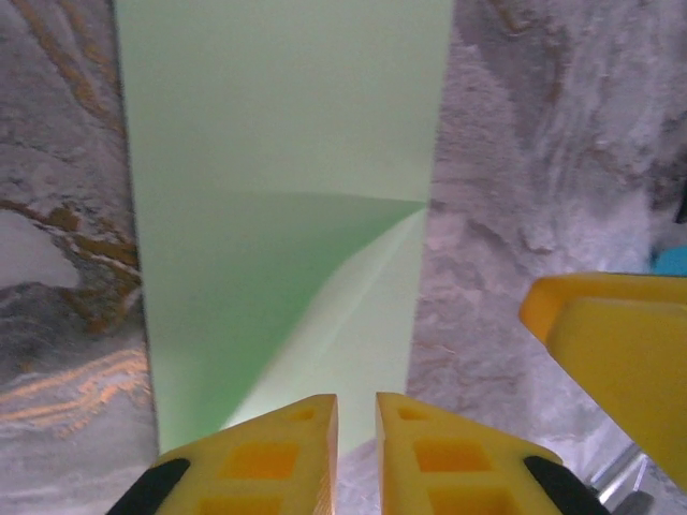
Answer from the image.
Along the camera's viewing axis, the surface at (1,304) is 84 mm out.
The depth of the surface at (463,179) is 161 mm.
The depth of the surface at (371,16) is 116 mm.
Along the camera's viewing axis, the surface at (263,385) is 131 mm out.
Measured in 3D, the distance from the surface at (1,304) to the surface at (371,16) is 113 mm.
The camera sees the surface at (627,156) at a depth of 249 mm.
